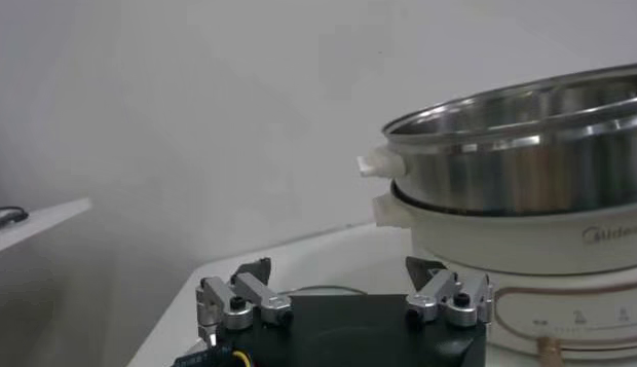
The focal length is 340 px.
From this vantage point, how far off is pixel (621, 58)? 647 mm
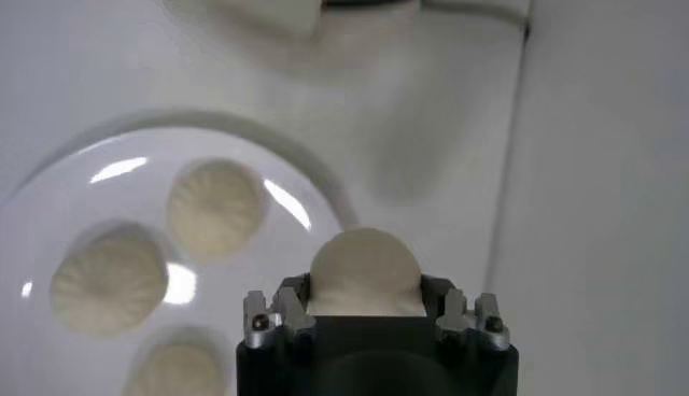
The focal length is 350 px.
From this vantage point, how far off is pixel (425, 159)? 435 mm
